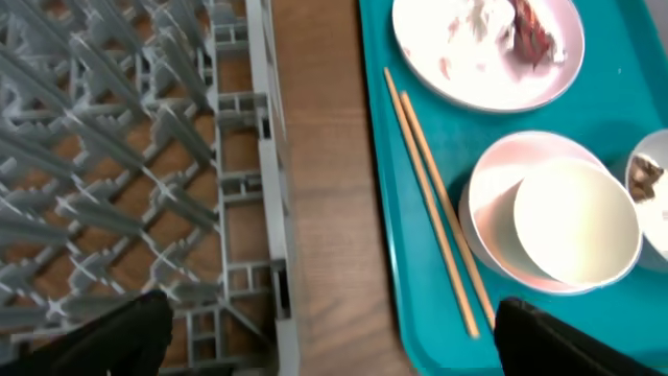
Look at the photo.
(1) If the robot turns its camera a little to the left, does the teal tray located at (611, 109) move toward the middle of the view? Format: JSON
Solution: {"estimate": "no"}
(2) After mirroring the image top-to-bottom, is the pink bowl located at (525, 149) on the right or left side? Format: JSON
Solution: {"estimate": "right"}
